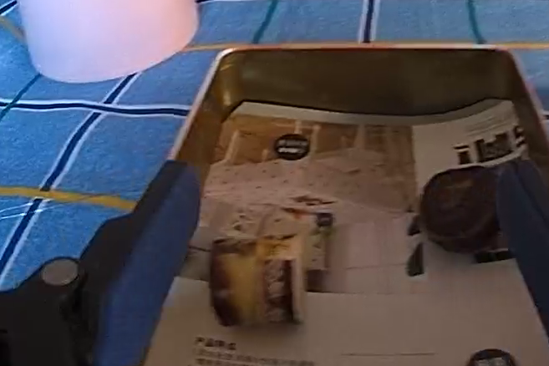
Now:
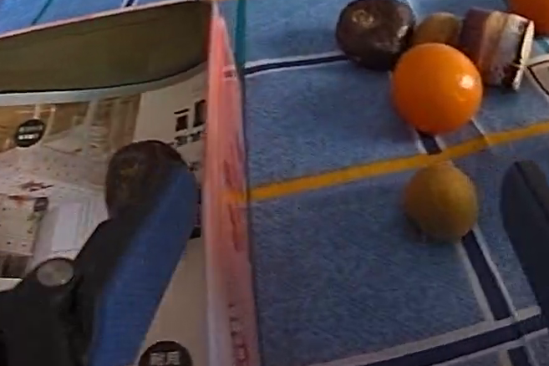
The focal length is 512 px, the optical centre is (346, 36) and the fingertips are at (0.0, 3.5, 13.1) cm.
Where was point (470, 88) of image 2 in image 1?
out of view
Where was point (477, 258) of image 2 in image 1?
out of view
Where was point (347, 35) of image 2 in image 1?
out of view
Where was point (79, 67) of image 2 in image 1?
[354, 90]
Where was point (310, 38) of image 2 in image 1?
out of view
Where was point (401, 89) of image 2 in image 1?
out of view
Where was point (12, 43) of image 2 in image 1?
[290, 55]
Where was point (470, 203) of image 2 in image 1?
out of view
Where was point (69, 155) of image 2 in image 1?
[347, 174]
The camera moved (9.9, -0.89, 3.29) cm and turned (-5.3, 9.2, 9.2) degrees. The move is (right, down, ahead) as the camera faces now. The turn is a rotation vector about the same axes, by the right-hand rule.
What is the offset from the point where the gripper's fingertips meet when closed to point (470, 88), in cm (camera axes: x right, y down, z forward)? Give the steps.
In image 1: out of view, so can't triangulate
Depth ≈ 19.9 cm
Right of the camera = (x - centre x) × depth / focal length = (470 - 346) × 19.9 / 512 = 4.8 cm
Down from the camera = (y - centre y) × depth / focal length = (88 - 36) × 19.9 / 512 = 2.0 cm
Offset = (right, down, depth) - fingertips = (4.8, 2.0, 19.9) - (0.0, 3.5, 13.1) = (4.8, -1.5, 6.8) cm
Between the fingers? no
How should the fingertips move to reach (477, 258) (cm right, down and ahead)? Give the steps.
In image 1: out of view, so can't triangulate
Depth ≈ 15.6 cm
Right of the camera ≈ 4.4 cm
Down from the camera ≈ 7.5 cm
Offset = (right, down, depth) - fingertips = (4.4, 7.5, 15.6) - (0.0, 3.5, 13.1) = (4.4, 4.0, 2.5) cm
Between the fingers? no
